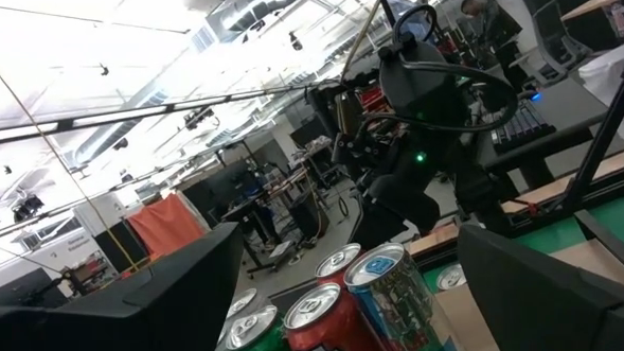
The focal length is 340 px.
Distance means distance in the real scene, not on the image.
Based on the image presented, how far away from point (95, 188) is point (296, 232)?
2823 millimetres

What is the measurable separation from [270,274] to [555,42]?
411.4cm

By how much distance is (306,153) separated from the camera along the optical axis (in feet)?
17.715

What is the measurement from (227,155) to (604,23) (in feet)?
15.232

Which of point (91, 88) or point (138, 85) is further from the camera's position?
point (138, 85)

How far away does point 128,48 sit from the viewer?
3.714 m

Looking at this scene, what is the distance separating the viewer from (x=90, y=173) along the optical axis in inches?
185.96

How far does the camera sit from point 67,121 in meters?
2.759

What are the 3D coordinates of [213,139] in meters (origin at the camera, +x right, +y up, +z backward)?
(-1.482, 0.542, -5.212)

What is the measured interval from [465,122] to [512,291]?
0.307m

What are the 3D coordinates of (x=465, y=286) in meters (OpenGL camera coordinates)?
(0.179, -0.129, -0.391)

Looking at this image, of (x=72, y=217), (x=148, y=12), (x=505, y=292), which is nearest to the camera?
(x=505, y=292)

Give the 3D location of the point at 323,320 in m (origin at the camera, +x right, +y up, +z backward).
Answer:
(0.009, -0.110, -0.258)

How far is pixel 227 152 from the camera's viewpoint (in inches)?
204.09

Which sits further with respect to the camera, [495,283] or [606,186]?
[606,186]

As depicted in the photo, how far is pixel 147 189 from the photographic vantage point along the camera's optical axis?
4.992 m

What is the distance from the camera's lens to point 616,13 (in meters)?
3.058

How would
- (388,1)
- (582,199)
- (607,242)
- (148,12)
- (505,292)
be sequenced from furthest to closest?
(148,12)
(388,1)
(582,199)
(607,242)
(505,292)

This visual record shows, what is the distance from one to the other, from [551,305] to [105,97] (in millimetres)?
4609

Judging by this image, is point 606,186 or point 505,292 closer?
point 505,292

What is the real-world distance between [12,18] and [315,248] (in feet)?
11.851

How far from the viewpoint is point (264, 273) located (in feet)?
15.019

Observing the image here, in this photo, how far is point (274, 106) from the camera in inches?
206.63
